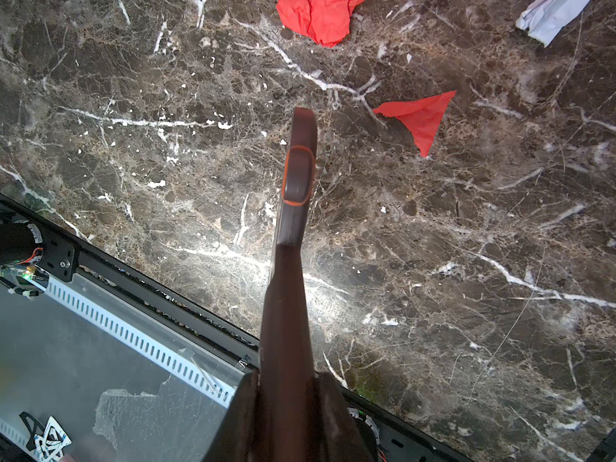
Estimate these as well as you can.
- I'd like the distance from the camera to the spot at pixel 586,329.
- 30.5cm
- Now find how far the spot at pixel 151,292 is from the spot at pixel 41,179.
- 27.2cm
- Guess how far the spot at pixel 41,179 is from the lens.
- 41.0cm
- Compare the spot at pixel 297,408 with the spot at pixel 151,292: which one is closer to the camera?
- The spot at pixel 297,408
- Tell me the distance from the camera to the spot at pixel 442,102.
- 30.0cm
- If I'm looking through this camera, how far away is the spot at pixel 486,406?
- 33.0cm
